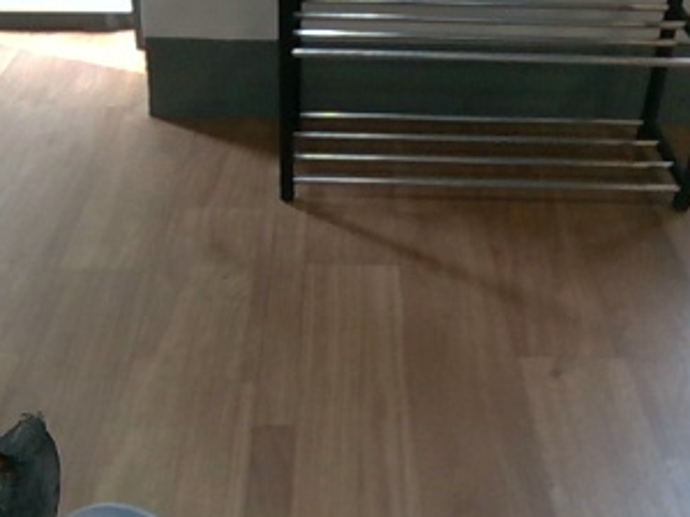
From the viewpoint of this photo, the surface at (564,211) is 1095 millimetres away.
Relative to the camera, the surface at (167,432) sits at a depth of 788 millimetres.
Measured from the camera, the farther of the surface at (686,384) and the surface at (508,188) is the surface at (508,188).
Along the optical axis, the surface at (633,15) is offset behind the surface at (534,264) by 215 millimetres.
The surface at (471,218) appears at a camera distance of 1080 millimetres.
